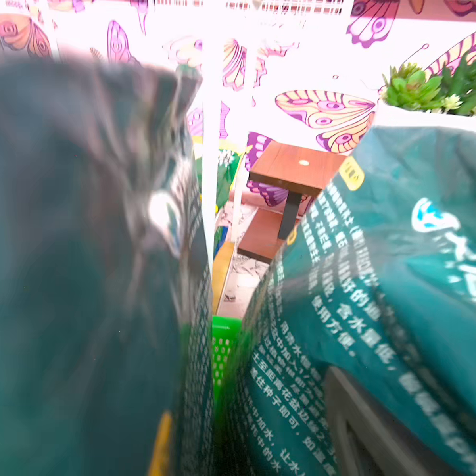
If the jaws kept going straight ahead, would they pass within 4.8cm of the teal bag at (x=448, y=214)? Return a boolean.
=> false
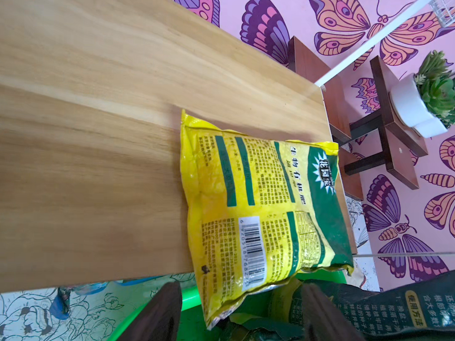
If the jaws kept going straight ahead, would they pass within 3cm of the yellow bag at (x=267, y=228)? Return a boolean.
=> true
